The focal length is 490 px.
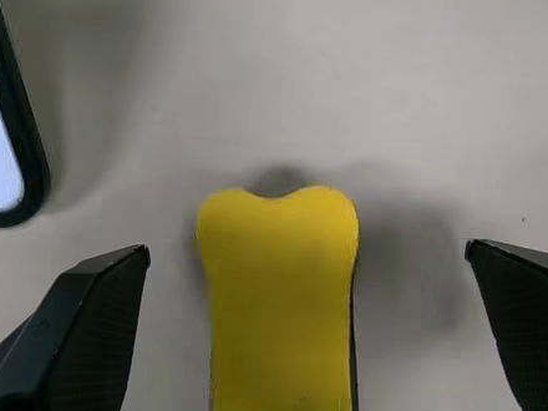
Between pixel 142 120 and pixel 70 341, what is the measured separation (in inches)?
2.46

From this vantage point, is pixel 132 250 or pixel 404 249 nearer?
pixel 132 250

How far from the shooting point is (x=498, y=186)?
0.12 metres

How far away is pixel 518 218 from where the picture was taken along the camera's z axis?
4.62 inches

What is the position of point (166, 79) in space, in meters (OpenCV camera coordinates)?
(-0.024, -0.028, 0.111)

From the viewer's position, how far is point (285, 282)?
9.8 centimetres

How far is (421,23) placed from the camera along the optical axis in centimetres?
11.0

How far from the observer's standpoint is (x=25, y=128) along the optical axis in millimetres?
100

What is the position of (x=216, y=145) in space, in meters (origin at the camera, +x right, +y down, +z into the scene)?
(-0.014, -0.014, 0.116)

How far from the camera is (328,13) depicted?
10.8cm

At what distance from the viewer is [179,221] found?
0.384ft

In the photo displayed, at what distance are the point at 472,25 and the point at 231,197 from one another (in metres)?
0.07

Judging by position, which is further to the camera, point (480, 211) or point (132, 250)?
point (480, 211)

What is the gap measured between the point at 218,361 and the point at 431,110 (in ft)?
0.24

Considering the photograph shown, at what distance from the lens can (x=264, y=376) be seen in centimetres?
9.8

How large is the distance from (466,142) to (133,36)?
7.9 centimetres

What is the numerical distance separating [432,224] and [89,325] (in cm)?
8.1

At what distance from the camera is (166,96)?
4.41 inches

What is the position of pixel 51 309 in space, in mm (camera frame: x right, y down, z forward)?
(-32, 15, 69)

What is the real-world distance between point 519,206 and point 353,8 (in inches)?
2.36
